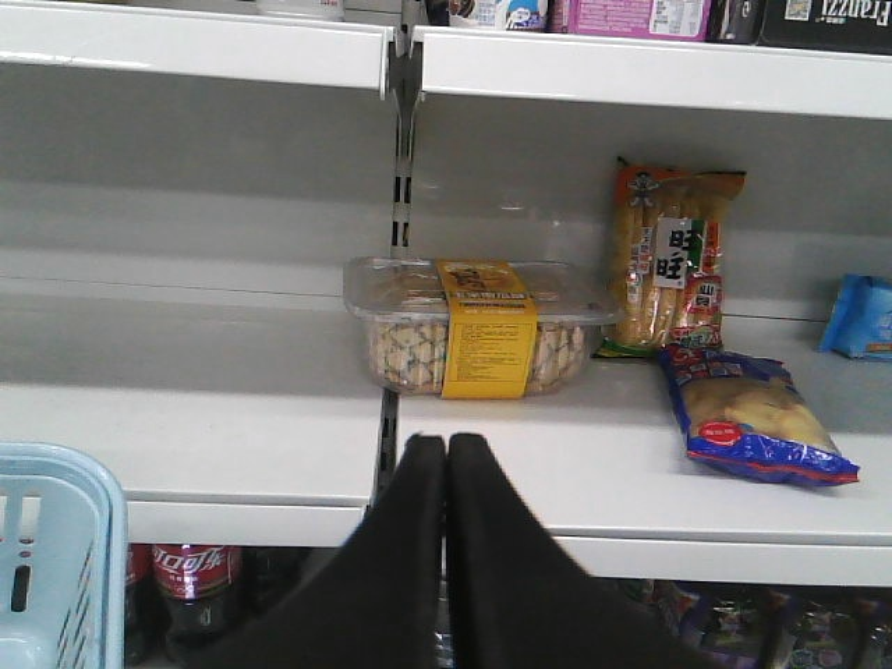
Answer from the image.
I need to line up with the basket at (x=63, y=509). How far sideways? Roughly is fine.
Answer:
For the basket at (x=63, y=509): 21 centimetres left.
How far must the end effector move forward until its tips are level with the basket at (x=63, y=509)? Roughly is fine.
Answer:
That'd be 21 centimetres.
